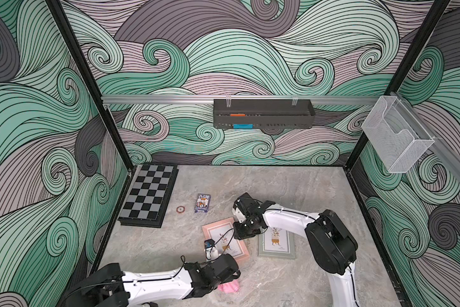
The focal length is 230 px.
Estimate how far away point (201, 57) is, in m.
0.861
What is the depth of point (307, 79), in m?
0.922
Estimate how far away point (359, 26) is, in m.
0.778
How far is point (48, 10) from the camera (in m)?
0.721
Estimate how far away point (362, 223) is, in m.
1.018
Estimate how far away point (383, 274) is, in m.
0.875
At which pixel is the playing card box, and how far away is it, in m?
(202, 205), 1.051 m
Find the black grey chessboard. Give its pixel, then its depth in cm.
(145, 203), 103.8 cm
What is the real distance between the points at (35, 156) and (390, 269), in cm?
131.1
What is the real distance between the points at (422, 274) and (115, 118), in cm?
137.5
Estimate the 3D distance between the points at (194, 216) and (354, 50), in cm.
90.5
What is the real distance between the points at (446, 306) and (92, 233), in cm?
127.8
